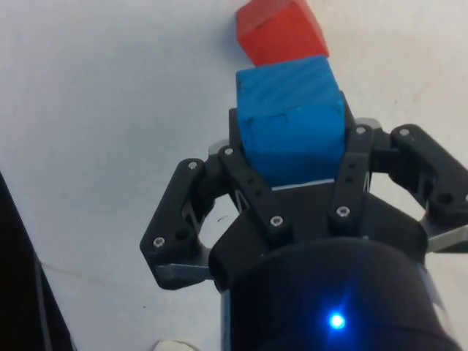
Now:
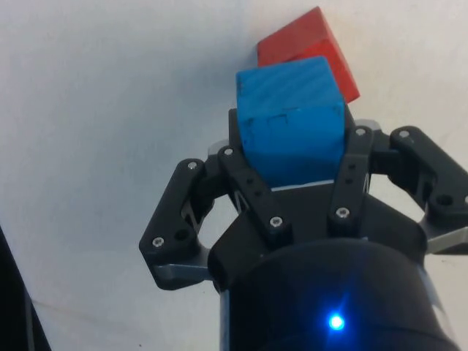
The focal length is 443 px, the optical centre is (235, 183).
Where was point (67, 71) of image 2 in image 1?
[64, 42]
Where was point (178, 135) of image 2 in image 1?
[168, 101]
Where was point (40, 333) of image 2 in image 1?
[50, 296]
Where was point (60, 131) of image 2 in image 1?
[60, 99]
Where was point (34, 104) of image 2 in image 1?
[35, 74]
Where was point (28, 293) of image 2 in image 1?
[37, 257]
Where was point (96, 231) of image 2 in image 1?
[98, 195]
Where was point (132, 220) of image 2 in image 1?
[130, 184]
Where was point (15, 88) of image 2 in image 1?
[17, 60]
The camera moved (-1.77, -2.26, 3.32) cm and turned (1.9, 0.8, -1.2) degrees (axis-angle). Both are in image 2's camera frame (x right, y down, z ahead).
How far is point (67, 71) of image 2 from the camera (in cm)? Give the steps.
Same point in image 1: (64, 42)
Lens distortion: small
Without the rotation = (64, 42) rotated by (-1.9, -0.8, 1.2) degrees = (61, 54)
Disparity in y = 54 − 71 = -17 px
Pixels from centre = 54 − 183 = -129 px
Depth = (focal length × move down − pixels from centre × move ahead) ÷ disparity = (443 × (-2.26) − (-129) × 3.32) ÷ (-17) = (-1001.18 − (-428.28)) ÷ (-17) = -572.9 ÷ (-17) = 33.7 cm
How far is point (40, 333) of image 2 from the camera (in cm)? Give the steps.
Same point in image 1: (50, 296)
Lens distortion: small
Without the rotation = (50, 296) rotated by (-1.9, -0.8, 1.2) degrees = (38, 308)
Disparity in y = 308 − 333 = -25 px
Pixels from centre = 308 − 183 = 125 px
Depth = (focal length × move down − pixels from centre × move ahead) ÷ disparity = (443 × (-2.26) − 125 × 3.32) ÷ (-25) = (-1001.18 − 415) ÷ (-25) = -1416.18 ÷ (-25) = 56.6 cm
